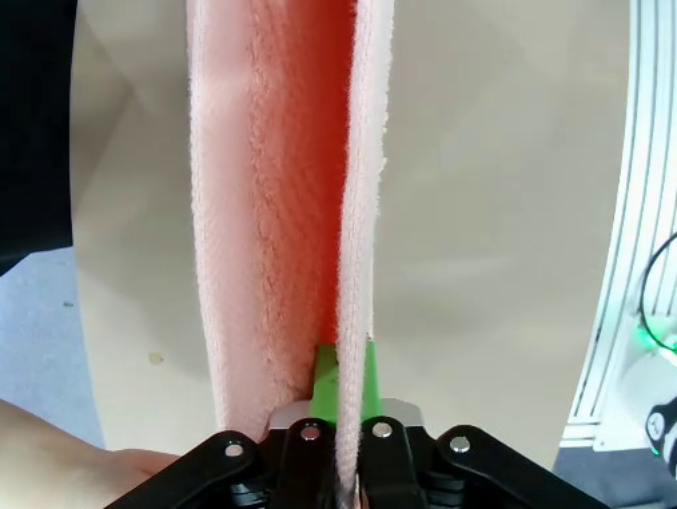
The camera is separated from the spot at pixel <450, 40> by 42.2 cm.
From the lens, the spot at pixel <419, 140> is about 45.0 cm away.
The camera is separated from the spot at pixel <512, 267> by 47.5 cm.
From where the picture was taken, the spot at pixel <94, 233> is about 50.5 cm away.
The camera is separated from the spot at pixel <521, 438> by 52.9 cm.
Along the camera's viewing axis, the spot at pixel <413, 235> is 47.5 cm out.
